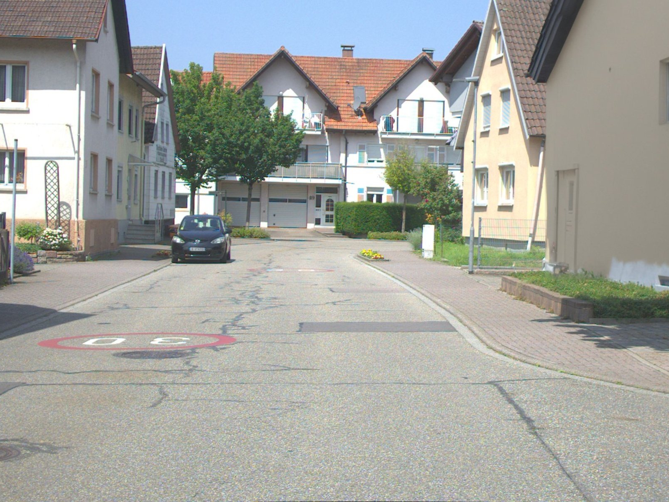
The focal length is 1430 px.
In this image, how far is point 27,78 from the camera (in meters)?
41.3

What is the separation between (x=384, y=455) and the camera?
911cm

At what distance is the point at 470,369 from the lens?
14223 millimetres

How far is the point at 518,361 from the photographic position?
49.5 feet

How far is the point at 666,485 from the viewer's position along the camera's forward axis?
8.32 meters

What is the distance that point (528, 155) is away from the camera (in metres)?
49.9

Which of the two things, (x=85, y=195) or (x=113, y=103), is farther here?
(x=113, y=103)

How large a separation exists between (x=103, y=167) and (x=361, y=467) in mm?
34244

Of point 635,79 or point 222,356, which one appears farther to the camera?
point 635,79

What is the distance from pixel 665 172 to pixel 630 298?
12.2ft

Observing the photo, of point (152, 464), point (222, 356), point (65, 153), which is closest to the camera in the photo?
point (152, 464)

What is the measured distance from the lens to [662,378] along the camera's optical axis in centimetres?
1350

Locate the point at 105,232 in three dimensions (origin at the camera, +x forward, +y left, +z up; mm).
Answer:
(42392, 6755, 544)

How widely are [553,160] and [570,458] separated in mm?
39766

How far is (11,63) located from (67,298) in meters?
17.8

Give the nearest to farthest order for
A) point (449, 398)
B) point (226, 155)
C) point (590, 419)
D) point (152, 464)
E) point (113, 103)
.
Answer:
1. point (152, 464)
2. point (590, 419)
3. point (449, 398)
4. point (113, 103)
5. point (226, 155)

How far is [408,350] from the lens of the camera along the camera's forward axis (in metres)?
16.4

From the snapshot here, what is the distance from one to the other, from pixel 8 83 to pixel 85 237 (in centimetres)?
496

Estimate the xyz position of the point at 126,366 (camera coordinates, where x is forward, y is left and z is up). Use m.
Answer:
(14.65, 2.12, -1.17)

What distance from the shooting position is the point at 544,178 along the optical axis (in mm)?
48323

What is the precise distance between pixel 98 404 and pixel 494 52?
44.0 metres

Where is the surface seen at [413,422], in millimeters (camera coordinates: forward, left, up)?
(10673, -589, -1267)

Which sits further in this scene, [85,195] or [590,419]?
[85,195]
